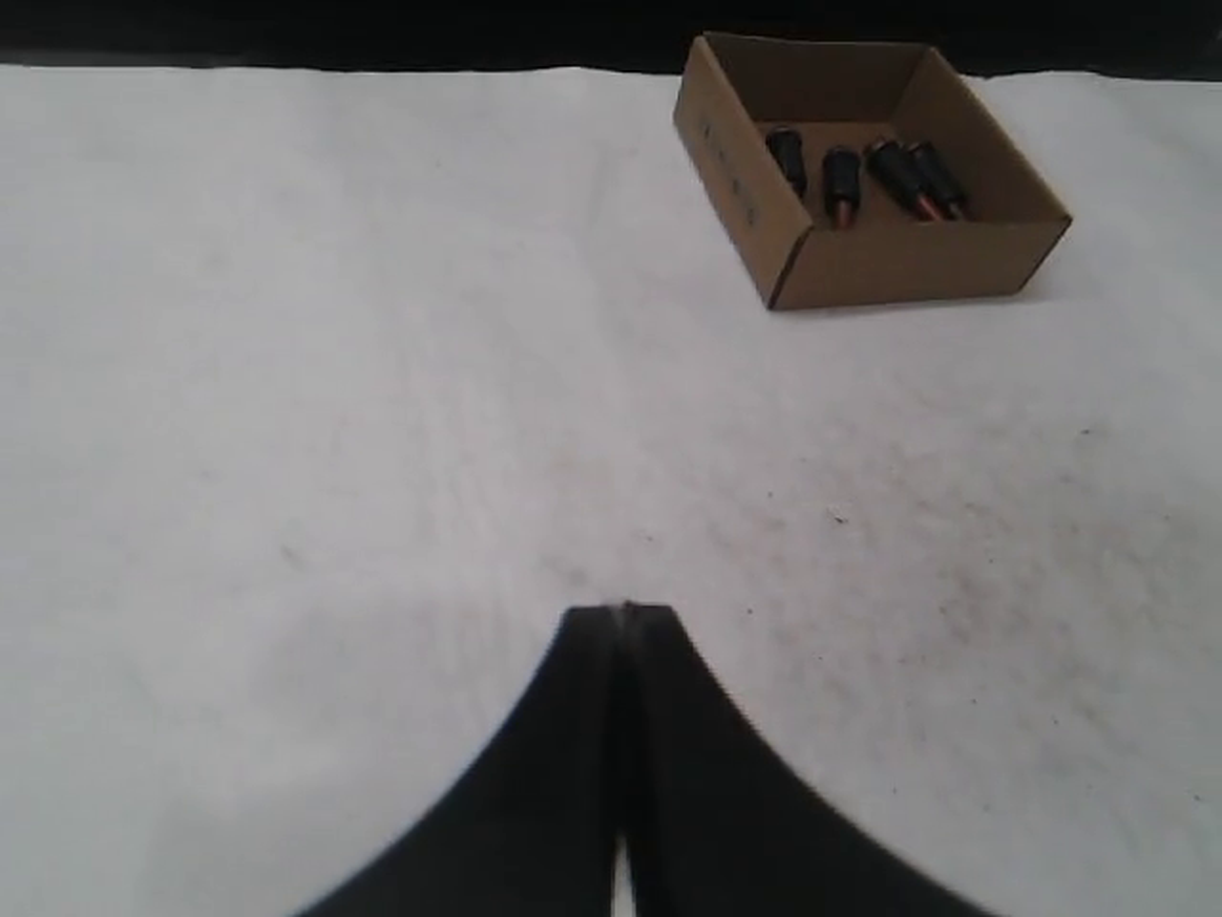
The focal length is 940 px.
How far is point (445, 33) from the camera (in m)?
0.558
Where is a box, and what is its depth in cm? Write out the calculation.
Pixel: (896, 268)
Endpoints: (697, 171), (1035, 171)
Size in pixels = 1035 - 697 = 338 px
True size: about 16.9 cm
Distance = focal length * true size / size in pixels = 940 * 16.9 / 338 = 47.0 cm
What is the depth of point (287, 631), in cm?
30.7
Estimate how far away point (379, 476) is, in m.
0.351
